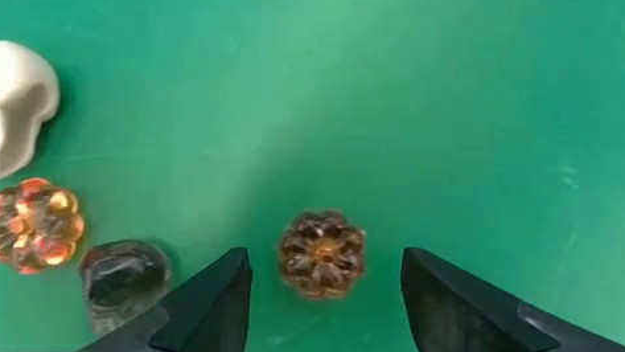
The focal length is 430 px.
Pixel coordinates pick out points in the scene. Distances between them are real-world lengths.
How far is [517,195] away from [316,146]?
0.055 m

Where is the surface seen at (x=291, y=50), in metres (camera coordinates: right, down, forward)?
(-0.006, -0.033, 0.116)

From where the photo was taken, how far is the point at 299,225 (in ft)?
0.356

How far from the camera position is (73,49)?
11.1 centimetres

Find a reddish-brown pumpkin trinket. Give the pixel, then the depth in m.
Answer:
(323, 253), 0.107 m

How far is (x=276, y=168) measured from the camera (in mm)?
112

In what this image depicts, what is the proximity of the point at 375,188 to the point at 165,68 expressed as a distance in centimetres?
6.4

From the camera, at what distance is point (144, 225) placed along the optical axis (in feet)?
0.351

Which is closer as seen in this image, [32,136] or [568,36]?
[32,136]

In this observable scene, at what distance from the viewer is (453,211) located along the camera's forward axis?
114 millimetres

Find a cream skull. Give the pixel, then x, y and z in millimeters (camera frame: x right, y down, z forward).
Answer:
[3,105], at (-69, -16, 92)

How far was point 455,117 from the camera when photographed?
0.117 metres

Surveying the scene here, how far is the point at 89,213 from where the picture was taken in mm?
106

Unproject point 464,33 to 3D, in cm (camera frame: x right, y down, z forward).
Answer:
(4.1, -3.9, 12.1)

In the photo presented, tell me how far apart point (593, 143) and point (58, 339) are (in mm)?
150

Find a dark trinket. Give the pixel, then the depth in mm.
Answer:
(126, 277), 99 mm

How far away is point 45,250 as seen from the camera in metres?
0.099

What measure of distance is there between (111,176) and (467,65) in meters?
0.099

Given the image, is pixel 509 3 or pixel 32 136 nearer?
pixel 32 136

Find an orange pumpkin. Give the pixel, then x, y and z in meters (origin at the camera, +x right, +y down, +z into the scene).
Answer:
(33, 222), at (-0.067, 0.011, 0.098)

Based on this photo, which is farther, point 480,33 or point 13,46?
point 480,33
